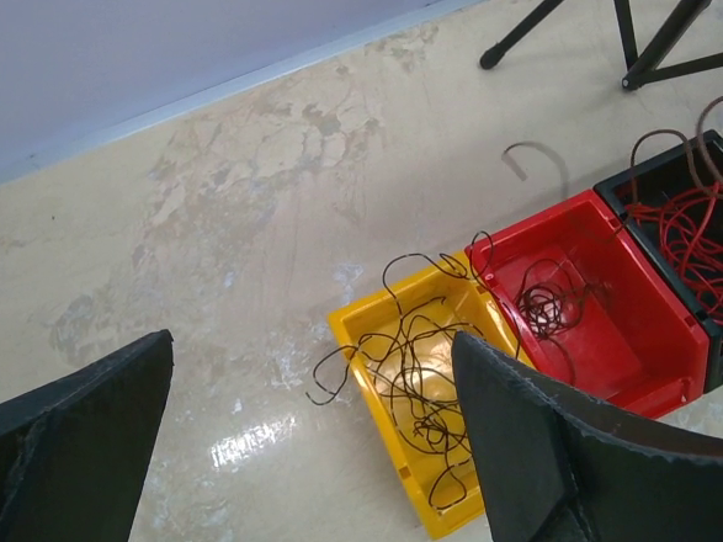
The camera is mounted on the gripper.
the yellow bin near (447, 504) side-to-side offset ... 8.7 centimetres to the right
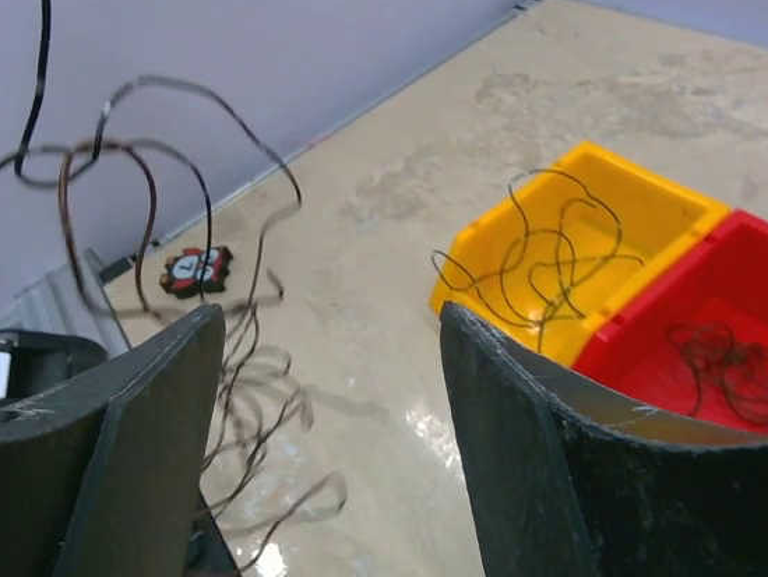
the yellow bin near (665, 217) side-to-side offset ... 24.9 centimetres to the right
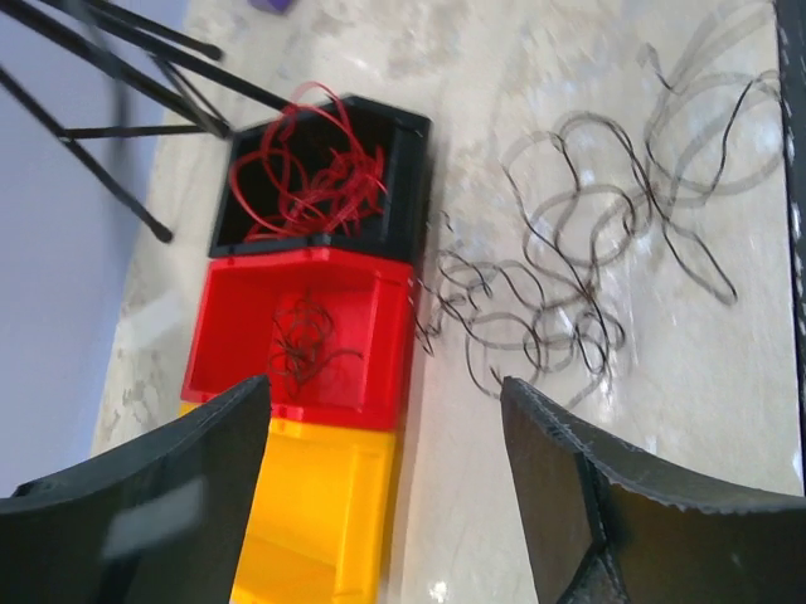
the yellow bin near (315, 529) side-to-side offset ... 6.8 centimetres to the left
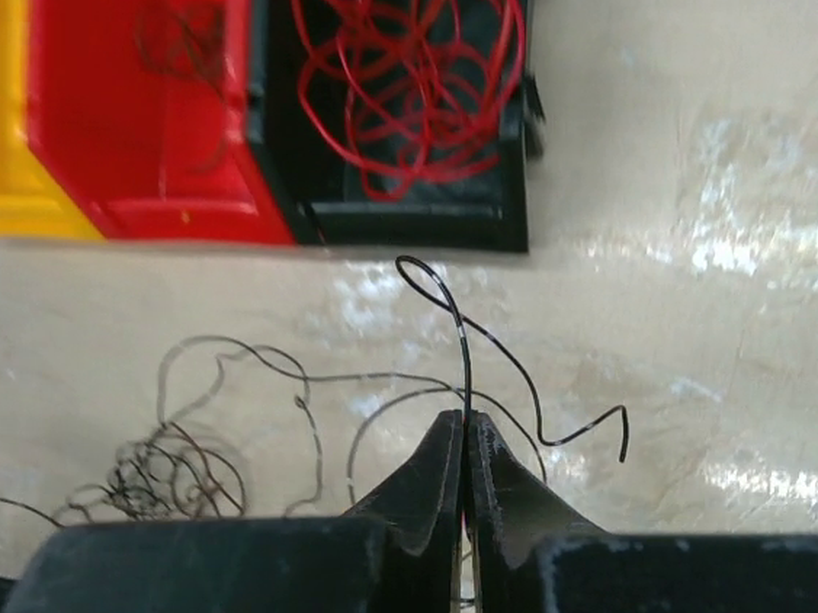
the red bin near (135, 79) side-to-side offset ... 18.9 centimetres to the left
